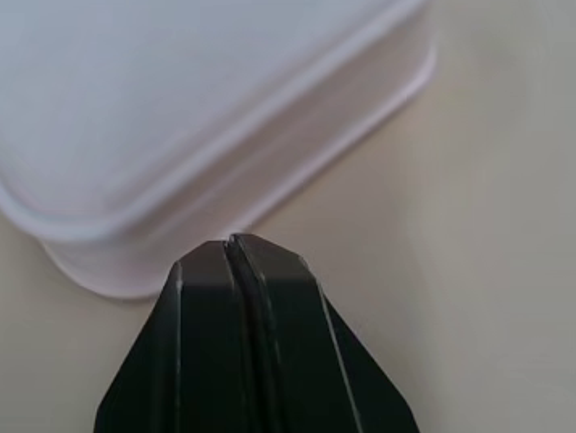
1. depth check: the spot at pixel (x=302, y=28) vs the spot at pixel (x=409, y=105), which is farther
The spot at pixel (x=409, y=105).
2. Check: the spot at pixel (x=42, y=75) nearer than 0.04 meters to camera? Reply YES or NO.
NO.
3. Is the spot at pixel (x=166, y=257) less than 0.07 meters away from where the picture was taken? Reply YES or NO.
NO.
